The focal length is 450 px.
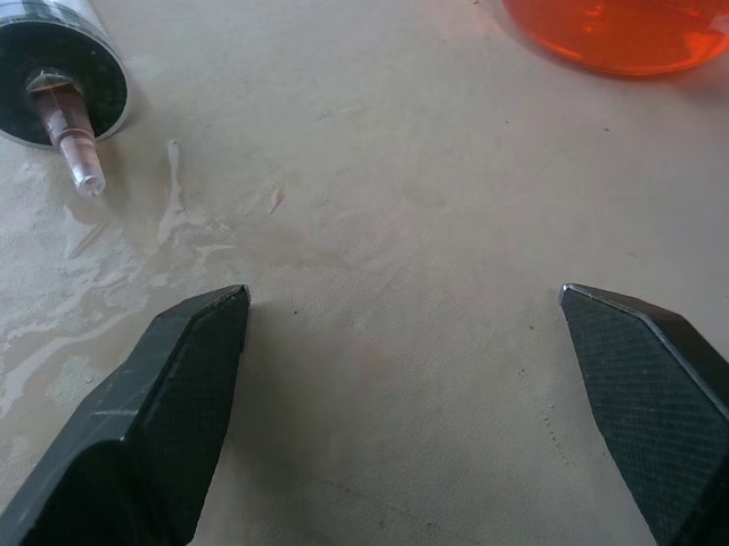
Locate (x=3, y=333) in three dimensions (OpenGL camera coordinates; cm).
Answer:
(-7.8, -1.3, -9.6)

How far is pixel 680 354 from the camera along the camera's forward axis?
0.066m

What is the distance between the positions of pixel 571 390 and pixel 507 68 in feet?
0.359

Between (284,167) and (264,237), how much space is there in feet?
0.074

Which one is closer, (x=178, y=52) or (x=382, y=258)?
(x=382, y=258)

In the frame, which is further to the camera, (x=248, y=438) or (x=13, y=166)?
(x=13, y=166)

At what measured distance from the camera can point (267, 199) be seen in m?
0.115

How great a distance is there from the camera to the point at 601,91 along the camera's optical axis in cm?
14.7

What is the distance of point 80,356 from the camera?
0.095 meters

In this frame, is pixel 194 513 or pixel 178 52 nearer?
pixel 194 513

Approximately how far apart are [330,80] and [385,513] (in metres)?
0.124

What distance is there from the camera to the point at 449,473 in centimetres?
8.7

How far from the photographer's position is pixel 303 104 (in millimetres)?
137

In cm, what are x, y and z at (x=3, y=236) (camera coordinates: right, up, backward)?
(-8.7, 0.9, -10.7)

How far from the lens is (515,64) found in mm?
151

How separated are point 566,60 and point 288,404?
14.6cm

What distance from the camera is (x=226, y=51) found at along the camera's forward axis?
148mm

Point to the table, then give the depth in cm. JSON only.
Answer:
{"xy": [127, 249], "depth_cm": 10.8}
